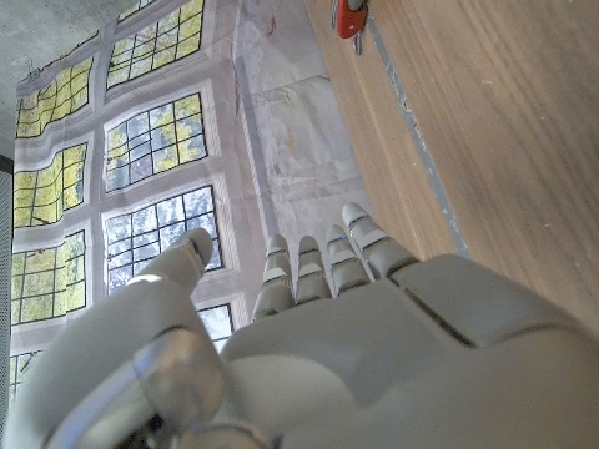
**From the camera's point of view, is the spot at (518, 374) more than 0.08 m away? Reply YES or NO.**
NO

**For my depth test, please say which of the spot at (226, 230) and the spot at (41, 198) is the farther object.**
the spot at (41, 198)

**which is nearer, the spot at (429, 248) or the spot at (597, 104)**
the spot at (597, 104)

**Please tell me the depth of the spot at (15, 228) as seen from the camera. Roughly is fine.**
about 0.64 m

